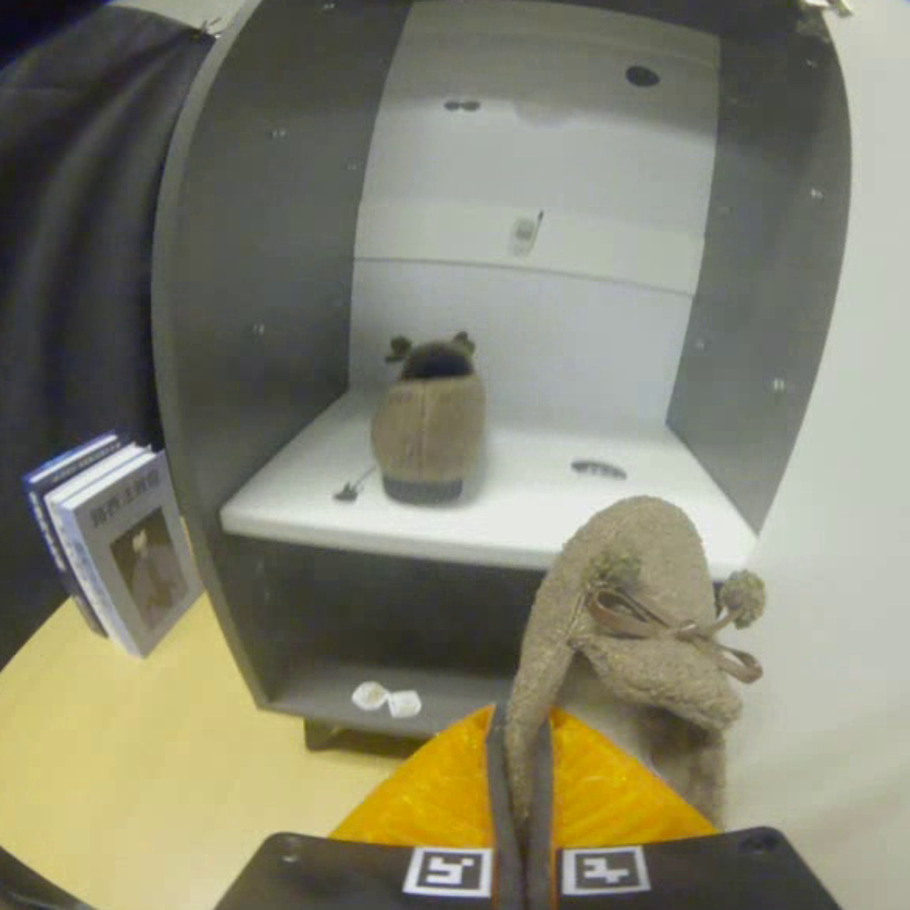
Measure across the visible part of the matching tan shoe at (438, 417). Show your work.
Physical size ≈ 6.8 cm
Edge pixels: (372, 415), (484, 420)
Apparent size = √((484 − 372)² + (420 − 415)²) = 112 px
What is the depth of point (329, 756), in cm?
43.4
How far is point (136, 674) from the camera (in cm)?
45.8
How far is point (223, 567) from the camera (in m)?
0.28
